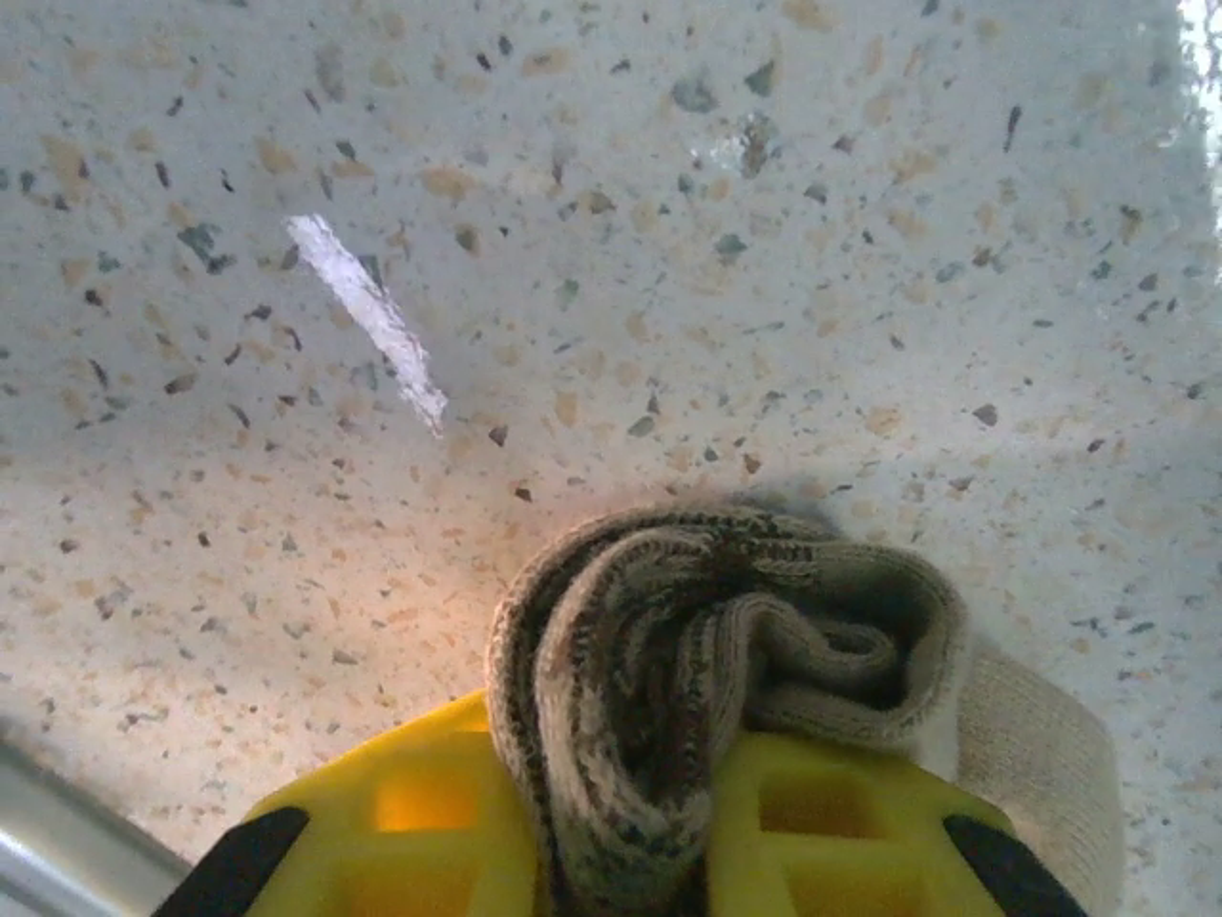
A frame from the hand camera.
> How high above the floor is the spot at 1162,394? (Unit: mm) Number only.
0
